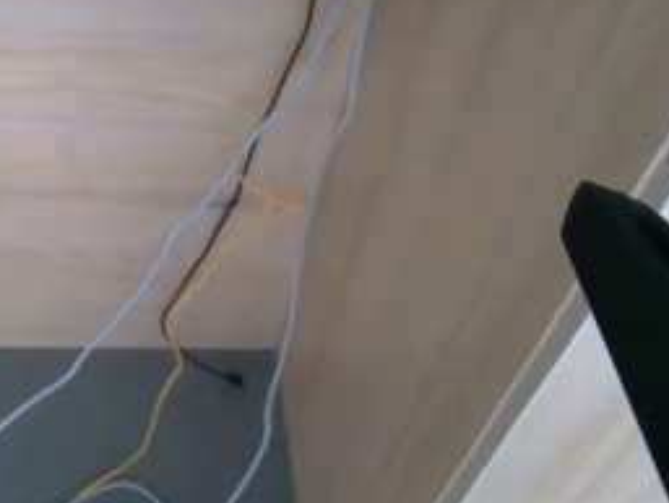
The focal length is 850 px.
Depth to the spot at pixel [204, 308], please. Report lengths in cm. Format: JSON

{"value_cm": 120.9}

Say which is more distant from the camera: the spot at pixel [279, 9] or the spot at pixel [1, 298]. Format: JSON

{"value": "spot at pixel [1, 298]"}

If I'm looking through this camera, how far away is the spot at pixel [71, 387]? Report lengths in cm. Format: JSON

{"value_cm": 118.3}

